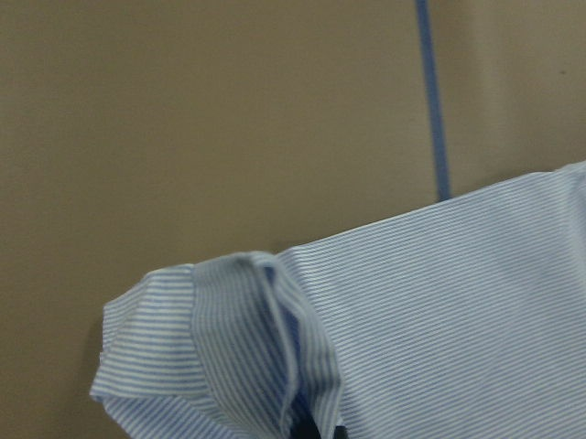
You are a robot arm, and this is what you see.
Say the depth of point (384,15). Tell me briefly.
Somewhere near 34.8cm.
Depth of point (510,116) from the viewer? Tell me briefly.
Point (510,116) sits about 32.7cm away.
I'm trying to tell which is farther from the camera, point (521,401) or point (571,63). Tell me briefly.
Point (571,63) is further.
Do you think point (83,135) or point (523,18) is closer to the camera? Tell me briefly.
Point (83,135) is closer to the camera.
From where this photo was taken, how far away is point (57,21)? Tell me briefly.
30.8cm from the camera.
